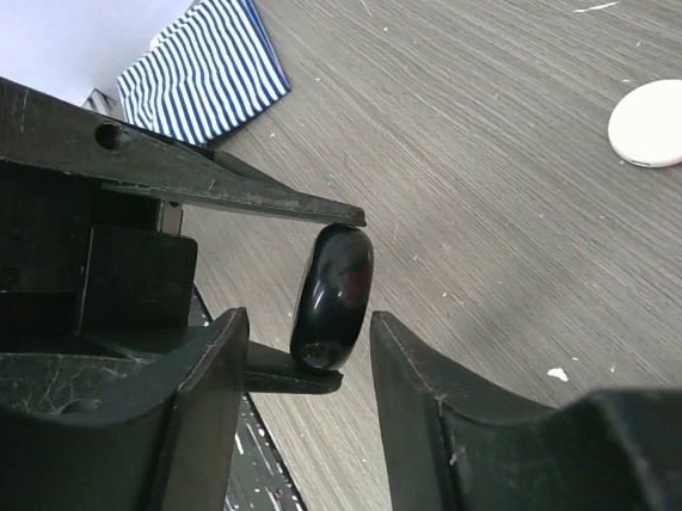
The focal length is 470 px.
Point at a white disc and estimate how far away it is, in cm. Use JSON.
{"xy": [657, 121], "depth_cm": 25.7}
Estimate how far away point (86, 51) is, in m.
0.614
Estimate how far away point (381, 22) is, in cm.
40.5
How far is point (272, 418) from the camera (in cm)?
36.5
